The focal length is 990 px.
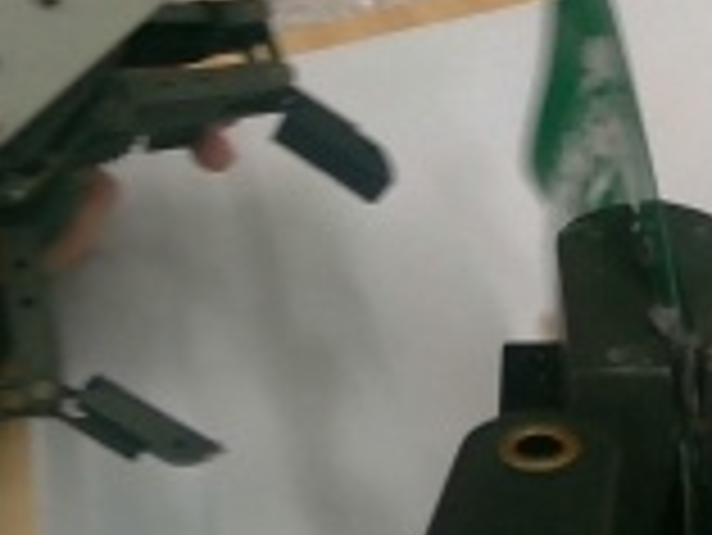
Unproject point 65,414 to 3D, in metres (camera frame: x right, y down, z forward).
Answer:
(-0.073, 0.038, 0.279)

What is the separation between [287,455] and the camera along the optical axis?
0.339 metres

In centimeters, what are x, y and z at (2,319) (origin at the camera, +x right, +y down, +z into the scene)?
(-8.8, 1.3, 27.7)

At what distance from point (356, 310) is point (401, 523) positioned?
0.082m

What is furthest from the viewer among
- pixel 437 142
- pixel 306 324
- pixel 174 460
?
pixel 437 142

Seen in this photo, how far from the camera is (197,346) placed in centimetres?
37.0

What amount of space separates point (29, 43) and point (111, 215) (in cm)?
16.2

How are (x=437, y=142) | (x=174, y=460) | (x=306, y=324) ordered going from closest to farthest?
(x=174, y=460)
(x=306, y=324)
(x=437, y=142)

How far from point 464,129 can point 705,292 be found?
0.318 m

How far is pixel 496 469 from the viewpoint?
0.069 m

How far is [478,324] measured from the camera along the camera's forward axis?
1.151 feet

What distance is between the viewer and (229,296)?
0.379 m

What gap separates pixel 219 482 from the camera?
339mm

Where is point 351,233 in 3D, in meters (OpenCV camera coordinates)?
(0.000, -0.013, 0.383)

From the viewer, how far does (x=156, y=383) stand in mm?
365

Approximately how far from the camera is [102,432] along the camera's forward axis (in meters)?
0.278

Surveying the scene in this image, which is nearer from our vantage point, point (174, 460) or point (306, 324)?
point (174, 460)

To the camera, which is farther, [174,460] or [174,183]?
[174,183]

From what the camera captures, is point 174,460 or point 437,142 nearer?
point 174,460

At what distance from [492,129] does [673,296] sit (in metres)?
0.317

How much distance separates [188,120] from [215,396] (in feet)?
0.340

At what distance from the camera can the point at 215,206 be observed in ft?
1.321

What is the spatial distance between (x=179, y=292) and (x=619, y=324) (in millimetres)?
310
